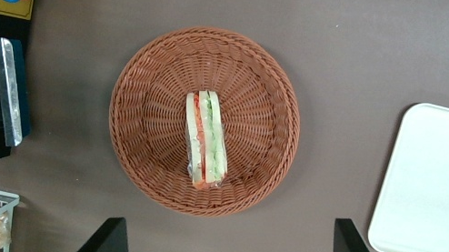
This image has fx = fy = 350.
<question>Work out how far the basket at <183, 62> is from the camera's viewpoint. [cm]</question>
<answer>About 56.7 centimeters.</answer>
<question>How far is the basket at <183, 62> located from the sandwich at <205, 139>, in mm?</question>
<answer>Looks like 142 millimeters.</answer>
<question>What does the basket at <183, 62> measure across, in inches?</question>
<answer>11.6 inches, roughly.</answer>
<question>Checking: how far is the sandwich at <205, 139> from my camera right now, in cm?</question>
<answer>Roughly 50.5 centimeters from the viewpoint.</answer>
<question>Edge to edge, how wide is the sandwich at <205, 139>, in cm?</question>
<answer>Somewhere near 5.2 centimeters.</answer>
